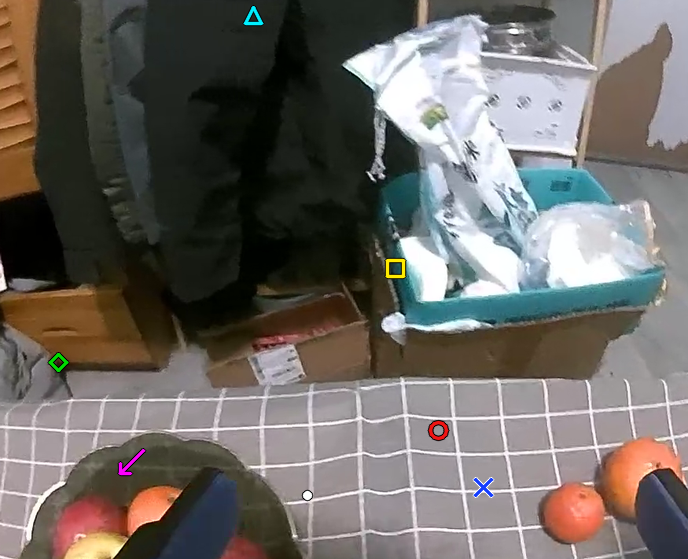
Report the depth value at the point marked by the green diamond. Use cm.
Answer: Its depth is about 89.0 centimeters.
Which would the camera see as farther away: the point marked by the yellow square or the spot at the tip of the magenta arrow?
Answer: The point marked by the yellow square is further away.
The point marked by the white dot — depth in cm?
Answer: Approximately 33.7 centimeters.
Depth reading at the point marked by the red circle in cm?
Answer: The point marked by the red circle sits about 36.4 centimeters away.
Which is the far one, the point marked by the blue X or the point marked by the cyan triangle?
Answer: The point marked by the cyan triangle, I'd say.
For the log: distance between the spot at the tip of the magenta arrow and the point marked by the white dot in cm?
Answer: I get 16.1 centimeters.
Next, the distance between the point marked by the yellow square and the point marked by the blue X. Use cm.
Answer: That's roughly 31.9 centimeters.
